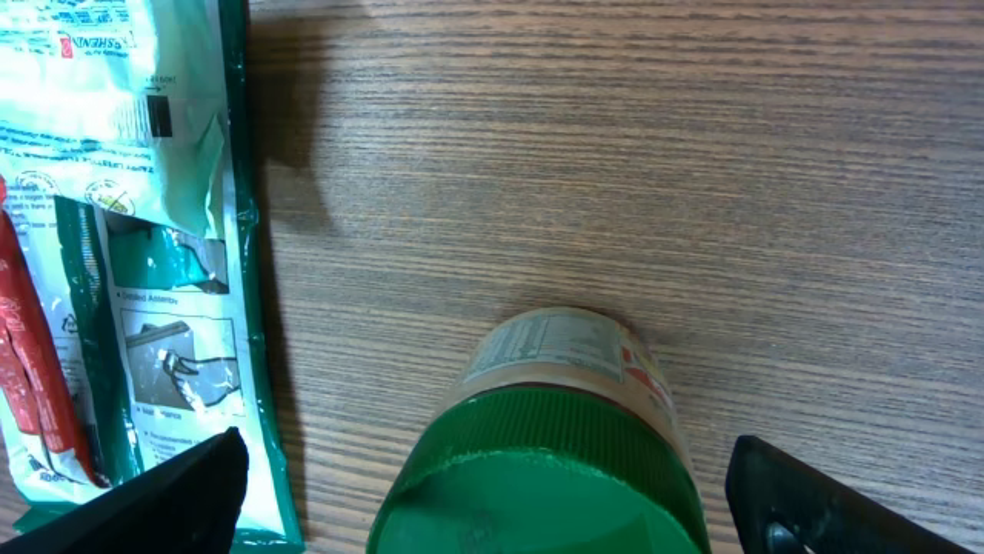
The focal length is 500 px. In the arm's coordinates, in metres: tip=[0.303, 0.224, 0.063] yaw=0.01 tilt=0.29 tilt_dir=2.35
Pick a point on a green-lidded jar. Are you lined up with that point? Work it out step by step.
Green-lidded jar: at (548, 471)
Spot straight below the gripper: (486, 459)
Offset right in the picture ≈ 0.012 m
Offset up in the picture ≈ 0.005 m (measured parallel to the ground, though from here the point appears below the landing spot)
Picture right, in the arm's axes = (cos(yaw), sin(yaw)) = (cos(0.01), sin(0.01)) = (1.000, 0.010)
Picture up, in the arm's axes = (-sin(yaw), cos(yaw)) = (-0.010, 1.000)
Move = offset right × picture right + offset up × picture up = 0.012 × (1.000, 0.010) + 0.005 × (-0.010, 1.000) = (0.012, 0.005) m
New position = tip + move = (0.303, 0.224) + (0.012, 0.005) = (0.315, 0.229) m
Distance to move = √(0.012² + 0.005²) = 0.013 m
Lined up (within 0.02 m)? 0.013 < 0.02, so yes
